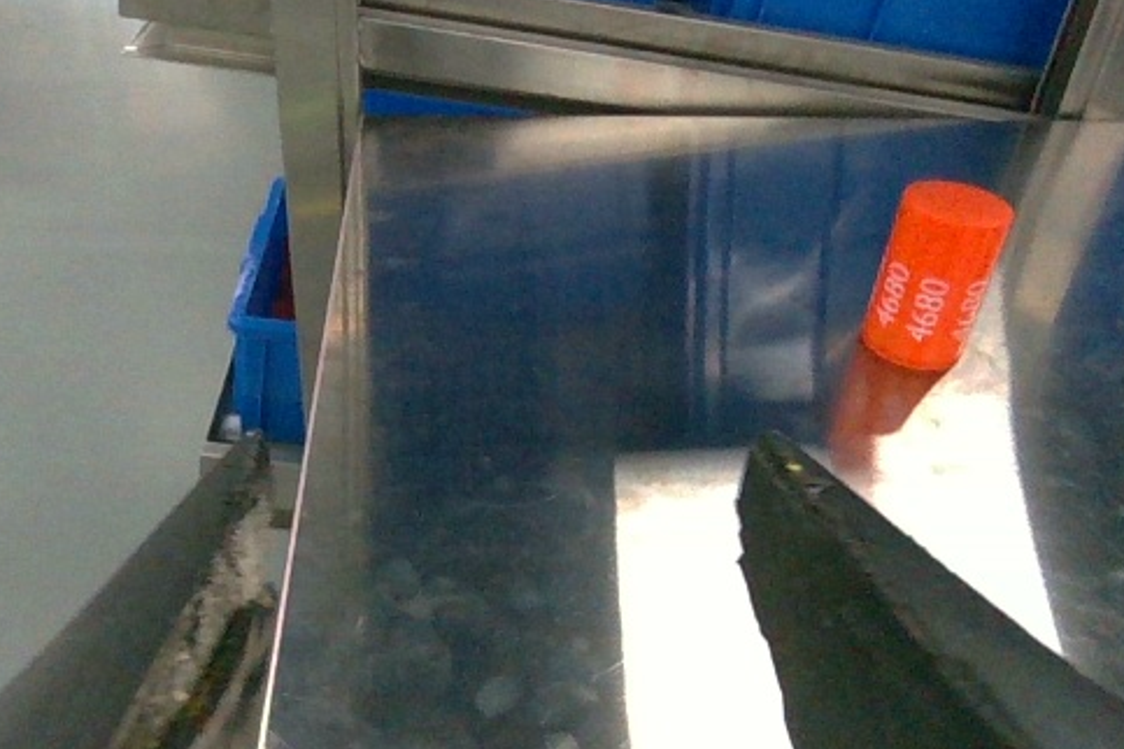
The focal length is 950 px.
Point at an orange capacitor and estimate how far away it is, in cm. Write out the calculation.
Pixel: (934, 277)
Opposite edges: (903, 367), (965, 182)
Size in pixels = sqrt((965 - 903)^2 + (367 - 182)^2) = 195 px
Physical size: about 9.4 cm
Depth = focal length * physical size / size in pixels = 950 * 9.4 / 195 = 45.8 cm
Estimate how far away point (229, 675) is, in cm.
8.1
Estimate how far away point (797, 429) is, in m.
0.42
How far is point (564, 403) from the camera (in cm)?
43.7
